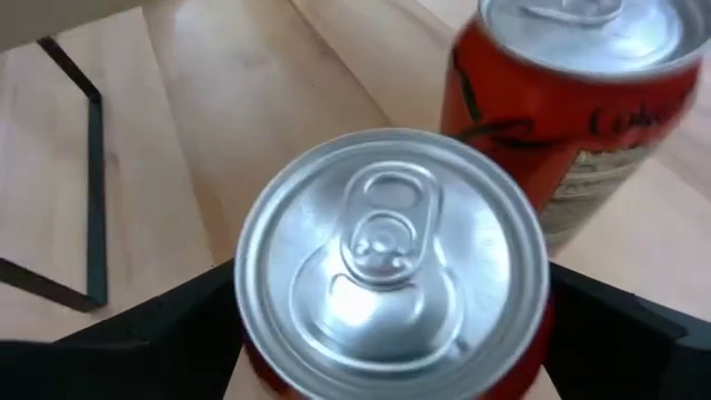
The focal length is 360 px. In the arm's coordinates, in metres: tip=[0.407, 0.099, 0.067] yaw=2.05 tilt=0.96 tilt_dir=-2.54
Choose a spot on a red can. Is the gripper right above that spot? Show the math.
Red can: pixel (573, 71)
Spot straight below the gripper: (386, 262)
Gap right in the image ≈ 0.049 m
Gap up in the image ≈ 0.025 m
Image right, in the arm's axes = (cos(yaw), sin(yaw)) = (cos(2.05), sin(2.05)) = (-0.461, 0.887)
Image up, in the arm's axes = (-sin(yaw), cos(yaw)) = (-0.887, -0.461)
Move = gap right · image right + gap up · image up = 0.049 · (-0.461, 0.887) + 0.025 · (-0.887, -0.461) = (-0.045, 0.032) m
Target = tip + move = (0.407, 0.099) + (-0.045, 0.032) = (0.362, 0.131) m
Distance to move = √((-0.045)² + 0.032²) = 0.055 m
Lined up (within 0.02 m)? 0.055 ≥ 0.02, so no
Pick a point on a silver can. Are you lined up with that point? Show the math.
Silver can: pixel (391, 261)
Spot straight below the gripper: (386, 262)
Gap right in the image ≈ 0.003 m
Gap up in the image ≈ -0.016 m
Image right, in the arm's axes = (cos(yaw), sin(yaw)) = (cos(2.05), sin(2.05)) = (-0.461, 0.887)
Image up, in the arm's axes = (-sin(yaw), cos(yaw)) = (-0.887, -0.461)
Move = gap right · image right + gap up · image up = 0.003 · (-0.461, 0.887) + (-0.016) · (-0.887, -0.461) = (0.013, 0.010) m
Target = tip + move = (0.407, 0.099) + (0.013, 0.010) = (0.420, 0.109) m
Distance to move = √(0.013² + 0.010²) = 0.016 m
Lined up (within 0.02 m)? 0.016 < 0.02, so yes
